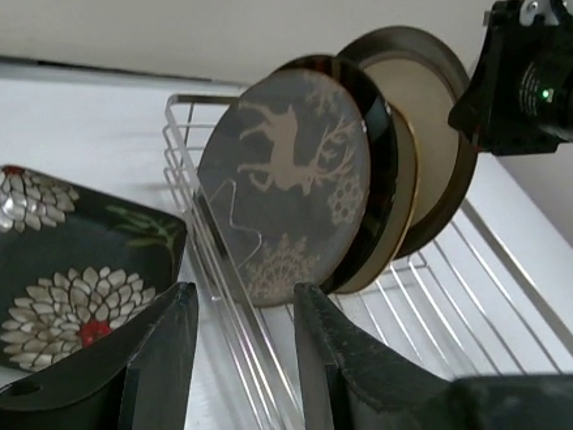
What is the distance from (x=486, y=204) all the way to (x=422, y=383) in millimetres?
783

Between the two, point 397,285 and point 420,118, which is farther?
point 397,285

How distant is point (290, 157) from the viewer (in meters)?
0.45

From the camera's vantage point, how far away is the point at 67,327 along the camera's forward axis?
1.327ft

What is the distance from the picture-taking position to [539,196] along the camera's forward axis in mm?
914

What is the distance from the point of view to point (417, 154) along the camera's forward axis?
39.8 centimetres

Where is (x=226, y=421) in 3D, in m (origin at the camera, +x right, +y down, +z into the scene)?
(-0.049, 0.169, 0.410)

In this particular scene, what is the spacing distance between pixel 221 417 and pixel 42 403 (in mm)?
379

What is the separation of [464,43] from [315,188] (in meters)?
0.67

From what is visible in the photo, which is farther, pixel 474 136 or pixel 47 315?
pixel 47 315

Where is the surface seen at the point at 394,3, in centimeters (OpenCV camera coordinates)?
(16.8, -32.9, 81.3)

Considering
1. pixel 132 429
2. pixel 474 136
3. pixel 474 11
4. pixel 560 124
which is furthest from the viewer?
pixel 474 11

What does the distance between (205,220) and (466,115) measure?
0.26 meters

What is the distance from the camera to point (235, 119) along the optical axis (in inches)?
19.80

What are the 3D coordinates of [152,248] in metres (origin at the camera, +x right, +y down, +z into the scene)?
(-0.129, 0.033, 0.484)

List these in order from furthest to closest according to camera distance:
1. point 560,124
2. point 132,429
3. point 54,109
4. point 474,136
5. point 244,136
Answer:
point 54,109, point 244,136, point 474,136, point 560,124, point 132,429

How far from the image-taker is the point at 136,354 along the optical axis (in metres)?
0.09

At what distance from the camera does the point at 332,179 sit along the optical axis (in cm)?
41.2

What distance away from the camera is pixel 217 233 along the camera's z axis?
0.48 metres

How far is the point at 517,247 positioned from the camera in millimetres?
753

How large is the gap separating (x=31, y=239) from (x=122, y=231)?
3.16 inches

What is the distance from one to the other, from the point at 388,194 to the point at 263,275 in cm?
13.2

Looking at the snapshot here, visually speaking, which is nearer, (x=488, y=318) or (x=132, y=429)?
(x=132, y=429)
